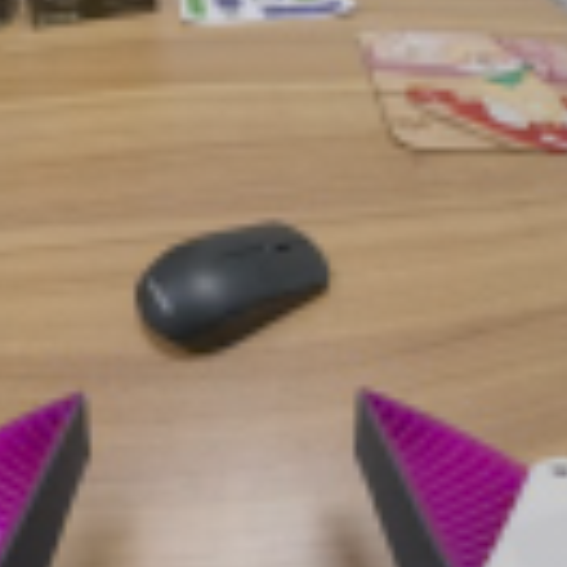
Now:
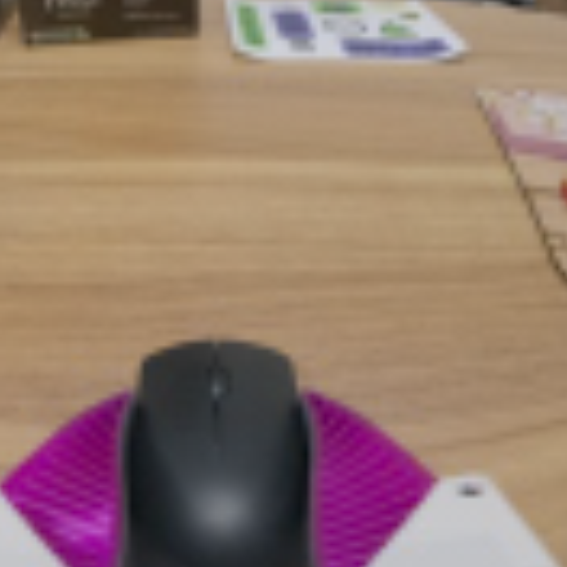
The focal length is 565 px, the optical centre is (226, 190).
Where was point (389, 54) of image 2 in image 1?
[297, 13]
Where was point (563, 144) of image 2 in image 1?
[419, 64]
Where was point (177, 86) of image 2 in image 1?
[142, 46]
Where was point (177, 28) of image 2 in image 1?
[141, 7]
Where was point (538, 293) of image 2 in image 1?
[373, 149]
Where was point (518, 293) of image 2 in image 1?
[359, 149]
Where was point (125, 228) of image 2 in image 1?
[110, 128]
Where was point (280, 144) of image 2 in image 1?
[209, 76]
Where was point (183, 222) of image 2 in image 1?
[146, 122]
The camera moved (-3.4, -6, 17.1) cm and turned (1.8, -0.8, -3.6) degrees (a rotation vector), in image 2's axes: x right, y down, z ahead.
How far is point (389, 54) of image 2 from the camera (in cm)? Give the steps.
In image 1: (297, 13)
Lens distortion: too large to triangulate
Depth by eye ≈ 43.3 cm
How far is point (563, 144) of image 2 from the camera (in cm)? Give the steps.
In image 1: (419, 64)
Lens distortion: too large to triangulate
Depth by eye ≈ 33.7 cm
